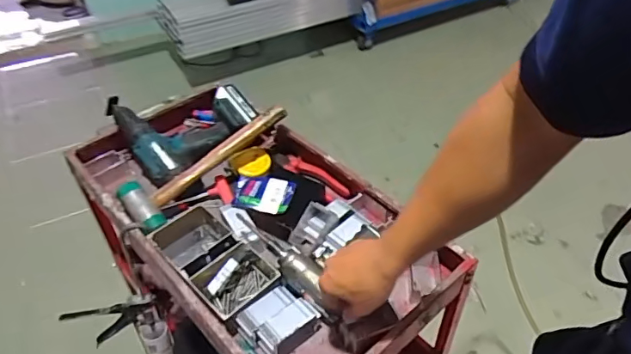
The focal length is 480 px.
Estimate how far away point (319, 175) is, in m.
0.891
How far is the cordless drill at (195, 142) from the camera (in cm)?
93.8
